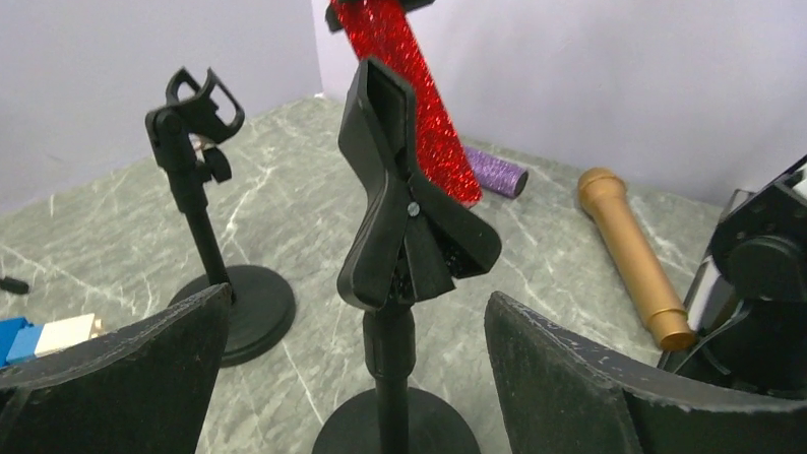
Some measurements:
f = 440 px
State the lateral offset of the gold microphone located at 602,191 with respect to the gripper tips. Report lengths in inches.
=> Estimate: 9.6 in to the right.
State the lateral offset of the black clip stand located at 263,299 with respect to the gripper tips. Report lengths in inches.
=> Estimate: 3.7 in to the left.
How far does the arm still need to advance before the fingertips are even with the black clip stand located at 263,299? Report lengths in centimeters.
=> Around 12.8 cm to go.
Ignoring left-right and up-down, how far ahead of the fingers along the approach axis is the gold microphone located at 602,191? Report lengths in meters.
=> 0.259 m.
